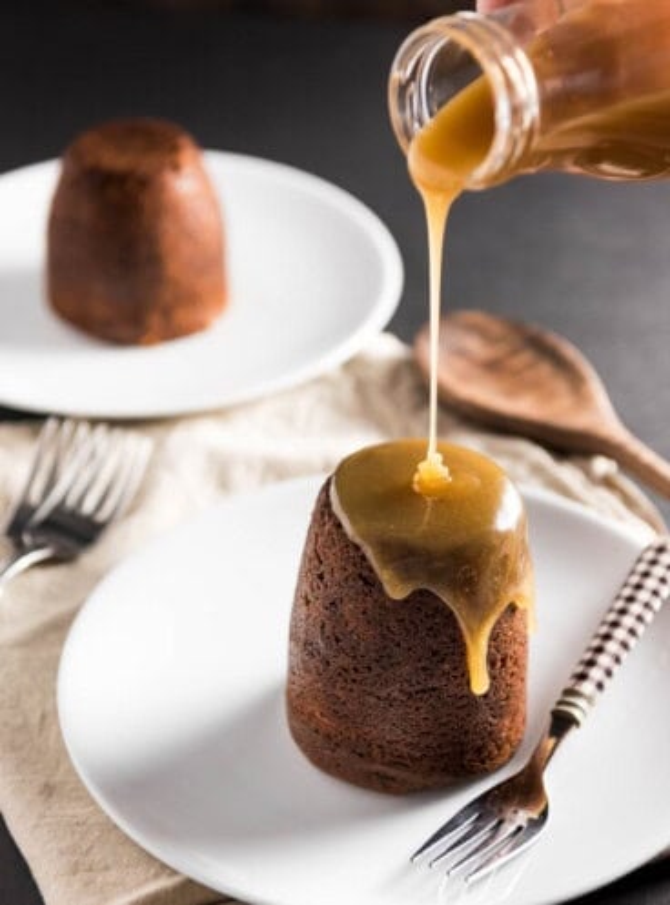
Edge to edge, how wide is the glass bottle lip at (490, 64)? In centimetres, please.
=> 3.7
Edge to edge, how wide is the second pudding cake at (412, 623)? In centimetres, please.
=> 5.8
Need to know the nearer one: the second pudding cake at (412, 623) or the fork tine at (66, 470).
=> second pudding cake
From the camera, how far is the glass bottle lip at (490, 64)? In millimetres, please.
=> 618
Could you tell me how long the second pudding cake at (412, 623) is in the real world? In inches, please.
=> 3.5
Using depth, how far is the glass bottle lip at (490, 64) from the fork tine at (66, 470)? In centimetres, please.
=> 25.0
